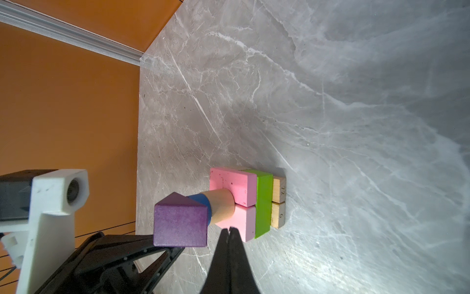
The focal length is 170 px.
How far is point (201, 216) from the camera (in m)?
0.12
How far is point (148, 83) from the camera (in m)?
0.57
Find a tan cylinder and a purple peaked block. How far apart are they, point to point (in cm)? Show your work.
Tan cylinder: pixel (221, 206), depth ≈ 15.6 cm
Purple peaked block: pixel (180, 223), depth ≈ 12.5 cm
Gap in the image plane ≈ 2.9 cm
Depth gap = 15.6 - 12.5 = 3.1 cm
Distance = sqrt(gap in the image plane^2 + depth gap^2) = sqrt(2.9^2 + 3.1^2) = 4.2 cm
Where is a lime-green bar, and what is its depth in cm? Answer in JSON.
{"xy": [263, 203], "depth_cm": 17.5}
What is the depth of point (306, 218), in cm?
17.4
